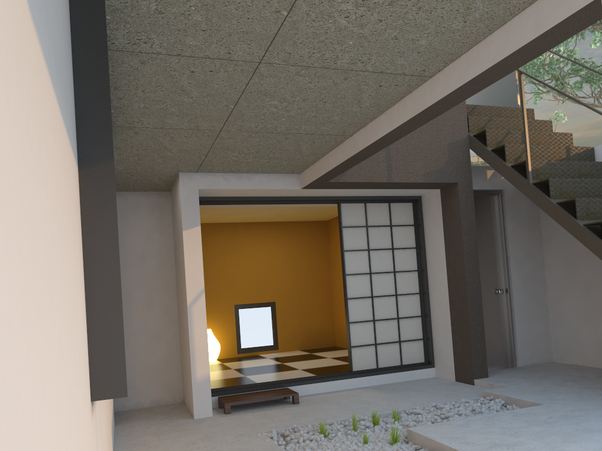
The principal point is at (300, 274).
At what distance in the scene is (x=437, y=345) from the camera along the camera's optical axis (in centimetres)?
573

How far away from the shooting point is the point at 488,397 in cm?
452

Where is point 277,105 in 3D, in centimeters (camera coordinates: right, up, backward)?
(-14, 103, -315)

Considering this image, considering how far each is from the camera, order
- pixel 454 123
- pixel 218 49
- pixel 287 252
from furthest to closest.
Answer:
pixel 287 252 > pixel 454 123 > pixel 218 49

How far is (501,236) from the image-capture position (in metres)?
5.85

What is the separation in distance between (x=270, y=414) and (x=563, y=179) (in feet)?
10.6

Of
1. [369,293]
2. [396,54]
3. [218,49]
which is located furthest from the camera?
[369,293]

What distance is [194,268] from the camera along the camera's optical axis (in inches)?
182

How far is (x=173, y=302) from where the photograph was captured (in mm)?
5345

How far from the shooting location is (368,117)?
349 cm

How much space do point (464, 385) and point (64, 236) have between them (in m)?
4.81

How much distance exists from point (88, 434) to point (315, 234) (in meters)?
7.16

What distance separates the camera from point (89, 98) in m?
1.61

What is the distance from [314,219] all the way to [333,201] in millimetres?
2740

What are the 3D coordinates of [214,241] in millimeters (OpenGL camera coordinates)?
(-1308, 509, -7884)

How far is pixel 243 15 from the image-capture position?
2118 mm

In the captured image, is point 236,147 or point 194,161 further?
point 194,161

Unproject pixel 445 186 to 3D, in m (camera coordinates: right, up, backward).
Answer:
(1.51, 0.92, -5.39)

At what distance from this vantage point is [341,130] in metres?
3.73

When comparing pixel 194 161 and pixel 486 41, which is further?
pixel 194 161

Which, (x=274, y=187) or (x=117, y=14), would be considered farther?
(x=274, y=187)

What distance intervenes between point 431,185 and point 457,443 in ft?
9.47

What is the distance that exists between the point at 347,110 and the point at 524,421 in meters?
2.40
